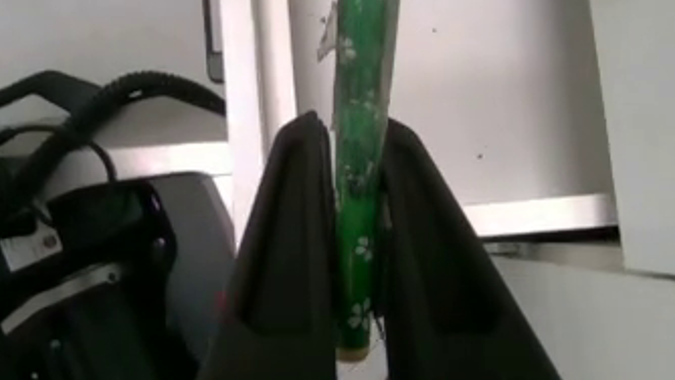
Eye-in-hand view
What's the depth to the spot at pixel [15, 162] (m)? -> Roughly 0.632 m.
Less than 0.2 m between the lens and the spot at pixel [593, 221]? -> no
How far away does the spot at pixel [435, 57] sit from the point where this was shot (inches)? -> The camera is 20.3 in from the spot at pixel [435, 57].
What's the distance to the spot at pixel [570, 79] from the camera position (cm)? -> 51.3 cm from the camera.
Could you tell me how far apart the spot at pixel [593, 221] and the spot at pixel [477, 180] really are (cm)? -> It comes to 14.8 cm.
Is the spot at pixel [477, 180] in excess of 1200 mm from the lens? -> no
